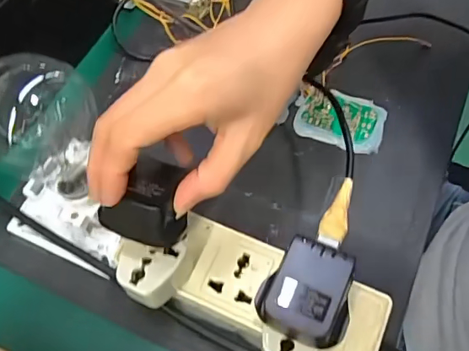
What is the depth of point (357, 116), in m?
0.372
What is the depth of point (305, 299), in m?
0.229
